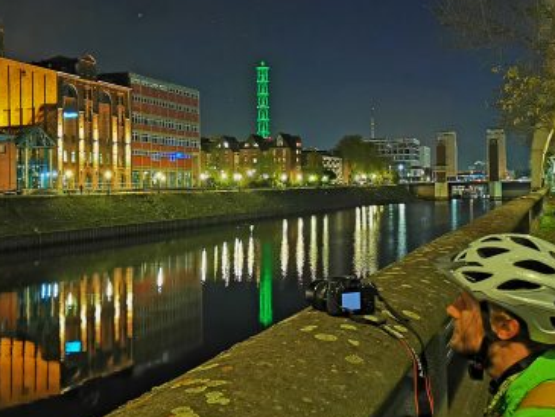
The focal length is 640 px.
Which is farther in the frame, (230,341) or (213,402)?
(230,341)

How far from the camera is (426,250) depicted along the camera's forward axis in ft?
25.8

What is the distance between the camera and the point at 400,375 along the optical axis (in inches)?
136

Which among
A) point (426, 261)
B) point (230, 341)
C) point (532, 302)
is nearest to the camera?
point (532, 302)

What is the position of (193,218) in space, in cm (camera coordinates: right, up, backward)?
(-945, -110, -7131)

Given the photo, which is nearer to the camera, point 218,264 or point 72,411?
point 72,411

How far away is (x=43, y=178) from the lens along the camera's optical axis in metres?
75.7

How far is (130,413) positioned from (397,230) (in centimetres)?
6802

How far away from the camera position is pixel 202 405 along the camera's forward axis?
100 inches

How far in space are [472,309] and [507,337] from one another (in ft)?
0.51

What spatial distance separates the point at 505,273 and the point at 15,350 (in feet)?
75.1

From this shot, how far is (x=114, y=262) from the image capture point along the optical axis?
142ft

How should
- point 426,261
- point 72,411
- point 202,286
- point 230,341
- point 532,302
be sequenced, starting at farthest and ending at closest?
point 202,286, point 230,341, point 72,411, point 426,261, point 532,302

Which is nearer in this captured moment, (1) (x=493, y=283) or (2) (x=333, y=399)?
(1) (x=493, y=283)

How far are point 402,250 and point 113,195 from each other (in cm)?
3047

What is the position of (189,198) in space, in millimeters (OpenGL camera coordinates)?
(-10717, 1205, -76593)

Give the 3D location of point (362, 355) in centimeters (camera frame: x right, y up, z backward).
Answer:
(44, -77, -341)

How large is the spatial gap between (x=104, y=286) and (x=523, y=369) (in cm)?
3386

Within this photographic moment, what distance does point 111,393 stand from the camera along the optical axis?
1824 centimetres

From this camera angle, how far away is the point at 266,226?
249 feet

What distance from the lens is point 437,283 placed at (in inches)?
215

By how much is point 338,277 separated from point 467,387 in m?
3.16

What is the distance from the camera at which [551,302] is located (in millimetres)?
2283
